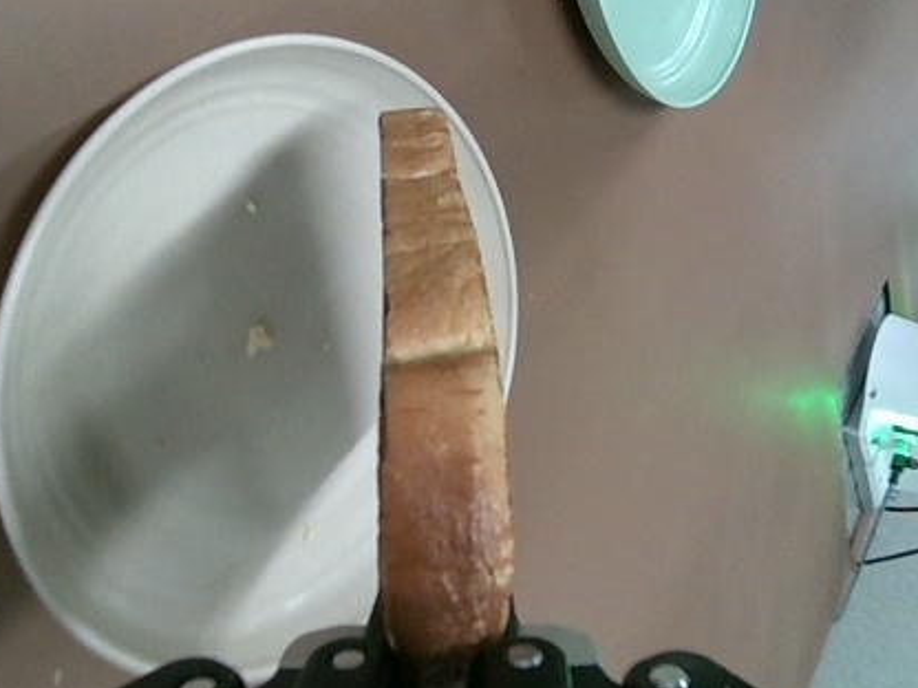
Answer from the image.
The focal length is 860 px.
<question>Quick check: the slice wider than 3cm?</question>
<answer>no</answer>
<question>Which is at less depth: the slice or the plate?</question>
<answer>slice</answer>
